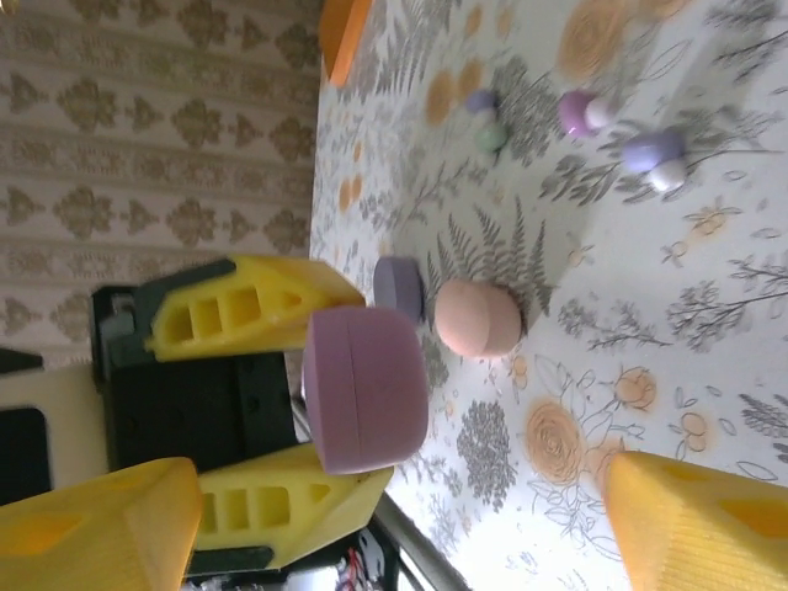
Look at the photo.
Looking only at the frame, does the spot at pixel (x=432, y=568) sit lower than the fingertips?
Yes
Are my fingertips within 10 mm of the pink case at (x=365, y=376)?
No
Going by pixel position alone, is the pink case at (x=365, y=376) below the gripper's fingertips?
No
